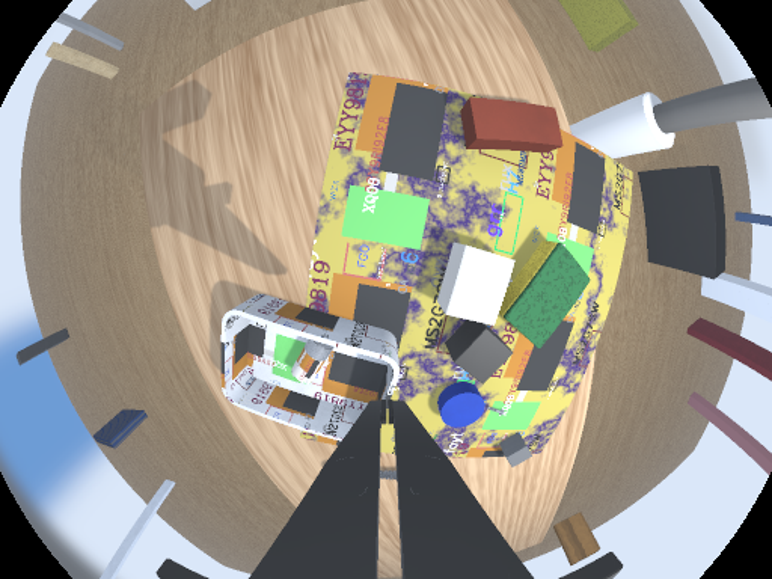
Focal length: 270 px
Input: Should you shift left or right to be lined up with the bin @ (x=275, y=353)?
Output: Left
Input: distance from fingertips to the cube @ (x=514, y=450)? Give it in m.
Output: 0.282 meters
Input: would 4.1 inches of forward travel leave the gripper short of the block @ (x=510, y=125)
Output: No
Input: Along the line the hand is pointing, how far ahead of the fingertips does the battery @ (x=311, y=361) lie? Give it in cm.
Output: 12.2 centimeters
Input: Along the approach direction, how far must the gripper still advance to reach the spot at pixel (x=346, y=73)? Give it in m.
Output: 0.094 meters
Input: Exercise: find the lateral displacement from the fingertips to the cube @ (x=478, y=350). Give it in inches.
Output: Right 3.3 inches
